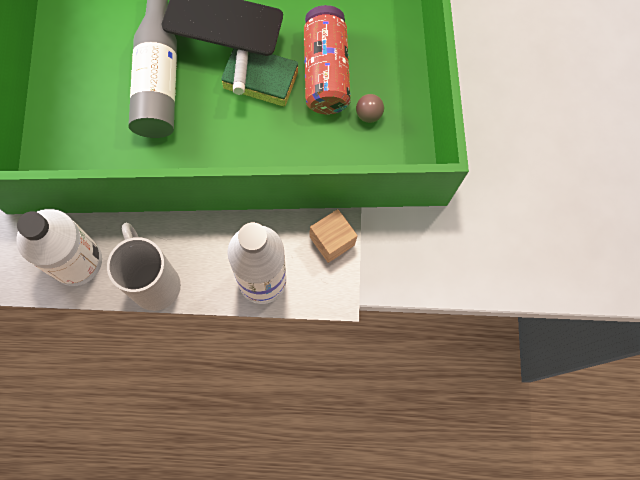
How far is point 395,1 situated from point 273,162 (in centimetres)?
32.5

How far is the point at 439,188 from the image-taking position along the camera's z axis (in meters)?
0.835

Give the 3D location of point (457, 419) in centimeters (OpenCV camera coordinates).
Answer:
(34.0, 44.4, 160.5)

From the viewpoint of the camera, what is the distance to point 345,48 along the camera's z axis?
909 millimetres

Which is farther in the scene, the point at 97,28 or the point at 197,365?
the point at 197,365

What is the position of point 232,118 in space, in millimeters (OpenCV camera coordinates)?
(-125, -173, 925)

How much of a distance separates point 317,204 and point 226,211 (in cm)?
12.5

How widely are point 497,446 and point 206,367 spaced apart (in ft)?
2.440

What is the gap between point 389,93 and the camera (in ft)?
3.100

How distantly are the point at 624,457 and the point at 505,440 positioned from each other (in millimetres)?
294

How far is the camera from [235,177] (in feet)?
2.556

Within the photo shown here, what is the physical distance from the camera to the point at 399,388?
162.3 centimetres

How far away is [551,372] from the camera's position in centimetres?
144.4

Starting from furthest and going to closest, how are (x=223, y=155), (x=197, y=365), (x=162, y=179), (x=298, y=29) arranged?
1. (x=197, y=365)
2. (x=298, y=29)
3. (x=223, y=155)
4. (x=162, y=179)

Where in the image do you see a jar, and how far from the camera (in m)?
(326,60), 0.886 m

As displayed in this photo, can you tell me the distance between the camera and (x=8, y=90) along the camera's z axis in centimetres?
86.5

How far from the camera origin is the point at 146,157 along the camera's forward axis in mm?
903

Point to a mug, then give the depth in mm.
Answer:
(141, 270), 854 mm

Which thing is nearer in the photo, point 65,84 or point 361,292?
point 361,292
